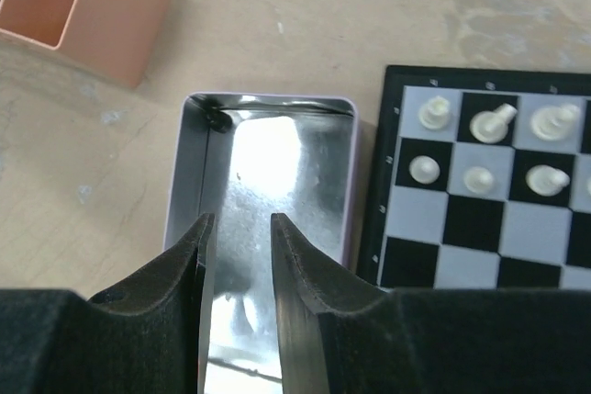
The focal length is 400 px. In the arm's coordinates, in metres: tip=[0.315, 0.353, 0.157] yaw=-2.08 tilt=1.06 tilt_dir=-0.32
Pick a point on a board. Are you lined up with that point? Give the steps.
Board: at (449, 238)
Spot straight below the gripper: (310, 225)
Gap right in the picture ≈ 0.087 m
Gap up in the picture ≈ -0.009 m
Picture right, in the arm's axes = (cos(yaw), sin(yaw)) = (cos(-2.08), sin(-2.08)) = (-0.487, -0.873)
Picture up, in the arm's axes = (-sin(yaw), cos(yaw)) = (0.873, -0.487)
Move = gap right × picture right + gap up × picture up = 0.087 × (-0.487, -0.873) + (-0.009) × (0.873, -0.487) = (-0.050, -0.072) m
New position = tip + move = (0.315, 0.353) + (-0.050, -0.072) = (0.265, 0.281) m
Length of the move = √((-0.050)² + (-0.072)²) = 0.088 m
Lined up (within 0.02 m)? 0.088 ≥ 0.02, so no
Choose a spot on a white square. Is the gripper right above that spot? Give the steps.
White square: at (467, 267)
Spot straight below the gripper: (310, 225)
Gap right in the picture ≈ 0.096 m
Gap up in the picture ≈ -0.026 m
Picture right, in the arm's axes = (cos(yaw), sin(yaw)) = (cos(-2.08), sin(-2.08)) = (-0.487, -0.873)
Picture up, in the arm's axes = (-sin(yaw), cos(yaw)) = (0.873, -0.487)
Move = gap right × picture right + gap up × picture up = 0.096 × (-0.487, -0.873) + (-0.026) × (0.873, -0.487) = (-0.069, -0.071) m
New position = tip + move = (0.315, 0.353) + (-0.069, -0.071) = (0.246, 0.282) m
Length of the move = √((-0.069)² + (-0.071)²) = 0.099 m
Lined up (within 0.02 m)? 0.099 ≥ 0.02, so no
